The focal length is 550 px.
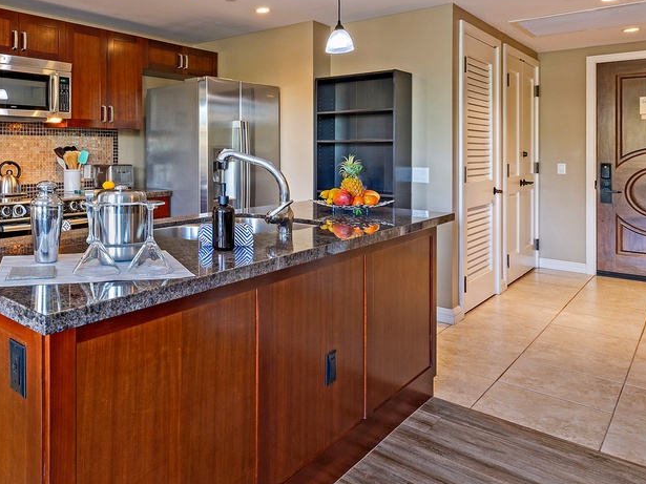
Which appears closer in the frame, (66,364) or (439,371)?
(66,364)

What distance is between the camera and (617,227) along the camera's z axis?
5774mm

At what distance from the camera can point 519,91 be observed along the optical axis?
17.6 ft

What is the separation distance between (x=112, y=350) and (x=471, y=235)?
3.62 metres

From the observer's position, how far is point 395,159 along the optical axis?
4124 mm

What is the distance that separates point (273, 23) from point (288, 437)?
3557 mm

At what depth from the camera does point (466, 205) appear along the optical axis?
432 cm

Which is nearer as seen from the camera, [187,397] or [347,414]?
[187,397]

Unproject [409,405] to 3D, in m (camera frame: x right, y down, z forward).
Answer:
(0.41, 0.78, 2.70)

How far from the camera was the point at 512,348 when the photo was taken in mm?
3702

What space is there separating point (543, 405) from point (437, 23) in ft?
8.83

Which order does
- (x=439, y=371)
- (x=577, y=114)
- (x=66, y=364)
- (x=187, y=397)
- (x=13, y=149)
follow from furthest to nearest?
(x=577, y=114) → (x=13, y=149) → (x=439, y=371) → (x=187, y=397) → (x=66, y=364)

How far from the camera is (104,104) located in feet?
13.4

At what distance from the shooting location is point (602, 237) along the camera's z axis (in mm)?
5857

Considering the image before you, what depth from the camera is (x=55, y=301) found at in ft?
3.65

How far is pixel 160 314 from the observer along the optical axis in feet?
4.47

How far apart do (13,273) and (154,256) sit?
0.36 metres

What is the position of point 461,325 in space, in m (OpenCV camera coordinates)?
(1.02, 0.62, 4.17)

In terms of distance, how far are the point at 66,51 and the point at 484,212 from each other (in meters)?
3.52

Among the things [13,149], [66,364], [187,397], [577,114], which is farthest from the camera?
[577,114]

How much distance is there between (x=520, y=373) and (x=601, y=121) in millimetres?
3532

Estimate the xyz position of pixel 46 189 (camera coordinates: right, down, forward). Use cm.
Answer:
(-78, -15, 149)

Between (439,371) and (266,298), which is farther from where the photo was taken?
(439,371)
